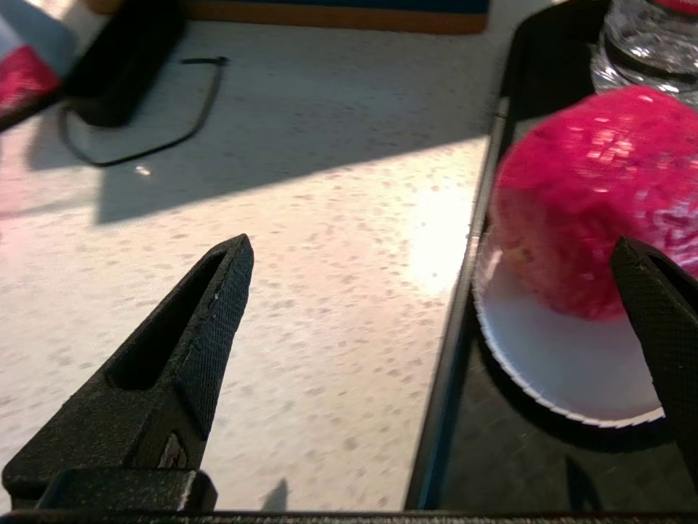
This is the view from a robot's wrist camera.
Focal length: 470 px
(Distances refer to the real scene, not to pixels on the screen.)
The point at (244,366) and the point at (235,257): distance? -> Roughly 0.111 m.
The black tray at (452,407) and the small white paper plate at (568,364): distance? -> Roughly 0.049 m.
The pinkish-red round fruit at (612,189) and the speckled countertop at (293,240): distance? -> Roughly 0.149 m.
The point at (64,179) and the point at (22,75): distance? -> Roughly 0.090 m.
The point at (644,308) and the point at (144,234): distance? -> Roughly 0.236 m.
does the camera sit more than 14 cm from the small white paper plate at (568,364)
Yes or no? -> Yes.
